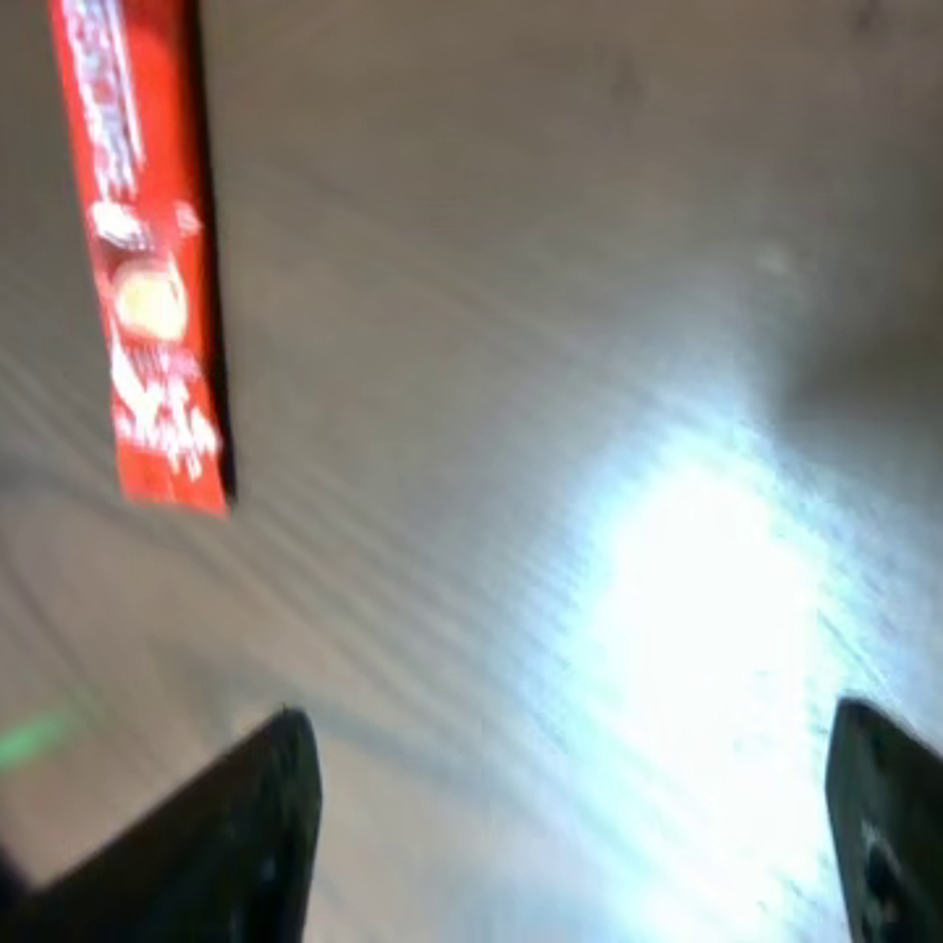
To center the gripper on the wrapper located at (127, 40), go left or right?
Left.

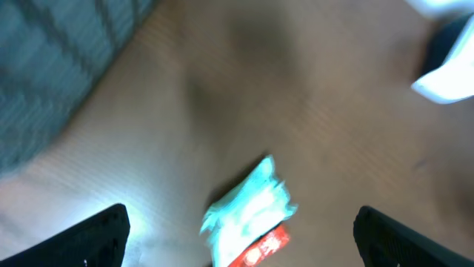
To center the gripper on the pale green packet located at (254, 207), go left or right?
Right.

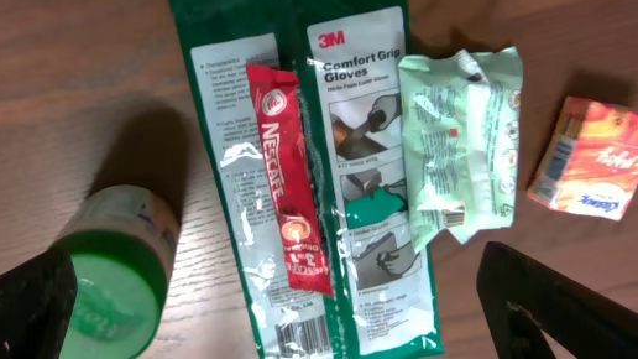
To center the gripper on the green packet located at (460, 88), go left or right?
Right.

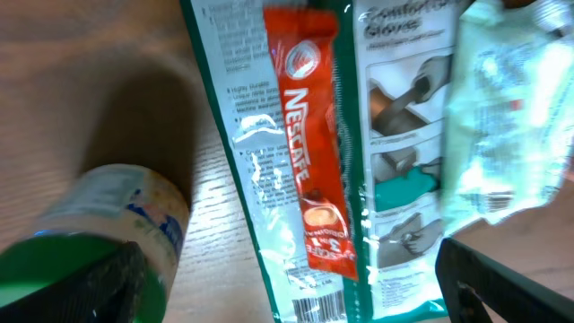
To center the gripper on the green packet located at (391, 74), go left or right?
Right.

